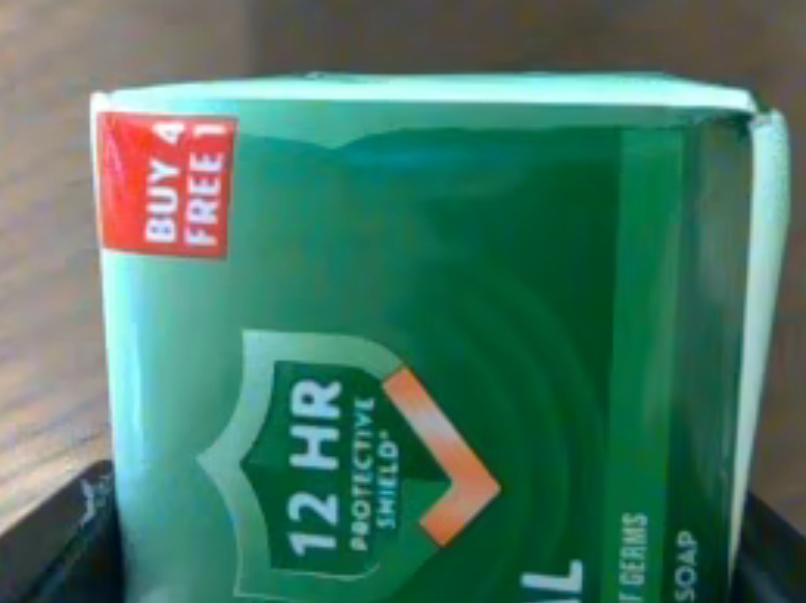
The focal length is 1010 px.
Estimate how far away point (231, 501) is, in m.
0.074
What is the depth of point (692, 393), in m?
0.070
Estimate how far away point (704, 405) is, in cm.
7.0
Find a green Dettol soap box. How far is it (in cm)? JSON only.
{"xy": [446, 265], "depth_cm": 7.0}
